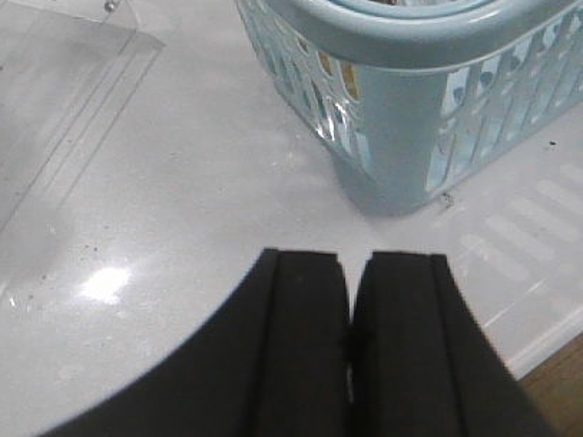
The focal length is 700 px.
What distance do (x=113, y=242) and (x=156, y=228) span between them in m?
0.03

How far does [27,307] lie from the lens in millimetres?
409

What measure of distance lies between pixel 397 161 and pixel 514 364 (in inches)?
4.65

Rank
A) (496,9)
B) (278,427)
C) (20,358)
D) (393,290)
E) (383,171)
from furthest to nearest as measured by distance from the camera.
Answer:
(20,358)
(383,171)
(496,9)
(393,290)
(278,427)

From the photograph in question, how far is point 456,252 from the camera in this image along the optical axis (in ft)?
1.27

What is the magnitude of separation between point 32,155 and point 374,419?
1.395 feet

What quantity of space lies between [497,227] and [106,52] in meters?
0.29

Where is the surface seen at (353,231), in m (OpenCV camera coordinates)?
(0.035, 0.007, 0.404)

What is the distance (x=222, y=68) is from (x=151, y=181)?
9.6cm

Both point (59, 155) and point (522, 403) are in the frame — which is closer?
point (522, 403)

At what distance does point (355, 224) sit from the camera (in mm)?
406

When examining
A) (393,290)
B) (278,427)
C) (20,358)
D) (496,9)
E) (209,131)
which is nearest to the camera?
(278,427)

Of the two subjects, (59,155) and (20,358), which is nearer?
(20,358)

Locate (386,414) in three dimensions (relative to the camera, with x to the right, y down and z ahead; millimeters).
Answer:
(10, 21, 77)

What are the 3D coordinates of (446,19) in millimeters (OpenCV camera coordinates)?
(52, -67, 229)

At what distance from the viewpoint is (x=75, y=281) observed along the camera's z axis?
413 mm

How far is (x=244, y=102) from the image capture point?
18.14 inches

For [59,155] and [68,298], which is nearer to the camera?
[68,298]

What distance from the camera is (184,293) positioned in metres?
0.40

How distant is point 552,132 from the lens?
41.5cm

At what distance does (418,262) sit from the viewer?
0.367 ft

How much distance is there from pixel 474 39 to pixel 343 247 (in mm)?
187

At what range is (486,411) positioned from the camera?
78 mm
